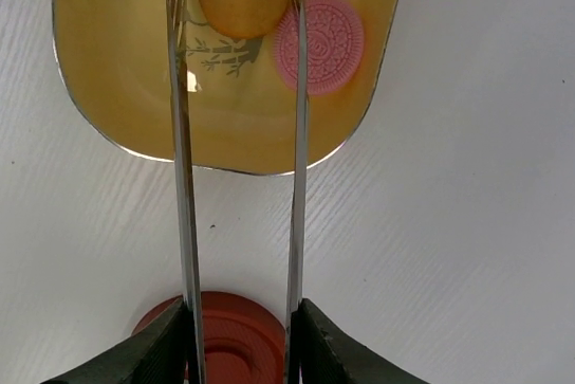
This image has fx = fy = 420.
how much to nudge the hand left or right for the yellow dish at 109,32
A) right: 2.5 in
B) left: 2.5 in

B

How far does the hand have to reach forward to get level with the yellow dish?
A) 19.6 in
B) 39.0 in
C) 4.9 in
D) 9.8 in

C

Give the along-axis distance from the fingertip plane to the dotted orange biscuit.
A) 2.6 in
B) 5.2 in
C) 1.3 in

B

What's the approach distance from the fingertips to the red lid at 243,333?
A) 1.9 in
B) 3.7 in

A

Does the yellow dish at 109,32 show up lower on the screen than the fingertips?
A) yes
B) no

B

